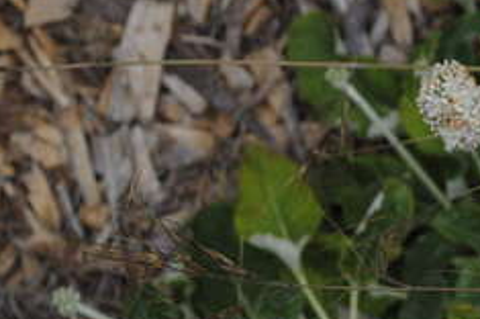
Looking at the picture, what's the actual width of the wood chip seen at (x=139, y=48) (m)? Digits only. -> 0.017
Give an estimate of the overall length of the wood chip seen at (x=139, y=48). Report lengths in m. Digits only. -> 0.043
How far away from the viewer does the wood chip seen at (x=139, y=48) sit (m)? Digits only. -> 0.578
